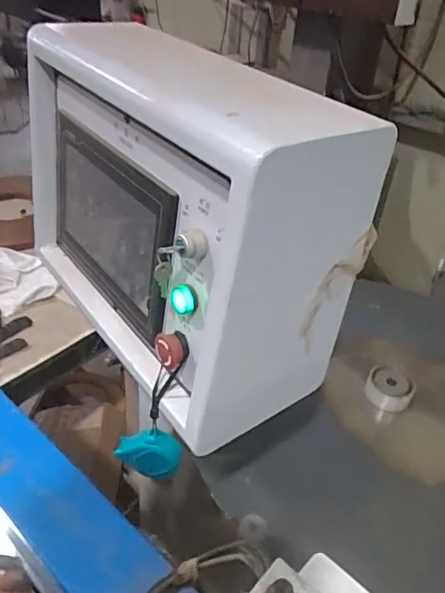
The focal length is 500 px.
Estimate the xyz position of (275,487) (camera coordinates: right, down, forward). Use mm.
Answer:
(86, 311, 831)

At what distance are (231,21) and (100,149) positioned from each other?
2.262m

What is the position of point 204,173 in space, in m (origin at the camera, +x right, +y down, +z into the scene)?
(-0.016, -0.110, 0.448)

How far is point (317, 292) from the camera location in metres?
0.495

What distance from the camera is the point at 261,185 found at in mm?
400

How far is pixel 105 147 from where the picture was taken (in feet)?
1.855

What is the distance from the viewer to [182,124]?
428 millimetres

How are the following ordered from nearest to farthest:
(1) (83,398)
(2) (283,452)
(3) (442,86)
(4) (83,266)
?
1. (4) (83,266)
2. (2) (283,452)
3. (1) (83,398)
4. (3) (442,86)

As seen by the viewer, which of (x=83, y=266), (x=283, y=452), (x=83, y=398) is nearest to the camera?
(x=83, y=266)

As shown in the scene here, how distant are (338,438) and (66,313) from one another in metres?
0.643

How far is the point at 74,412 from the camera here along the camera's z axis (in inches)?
61.33

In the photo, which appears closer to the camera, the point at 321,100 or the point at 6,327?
the point at 321,100

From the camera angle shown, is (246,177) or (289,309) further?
(289,309)

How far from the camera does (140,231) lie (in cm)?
54.6

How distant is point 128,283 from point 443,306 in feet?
2.685

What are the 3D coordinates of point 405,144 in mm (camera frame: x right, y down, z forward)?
(748, -621, 2032)

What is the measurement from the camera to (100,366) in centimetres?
187.5

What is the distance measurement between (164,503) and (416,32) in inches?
68.51

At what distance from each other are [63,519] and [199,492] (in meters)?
0.859

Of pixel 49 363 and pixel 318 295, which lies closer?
pixel 318 295

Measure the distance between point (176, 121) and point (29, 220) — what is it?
44.73 inches

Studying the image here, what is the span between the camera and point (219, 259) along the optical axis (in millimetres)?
471

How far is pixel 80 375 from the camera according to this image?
1830mm
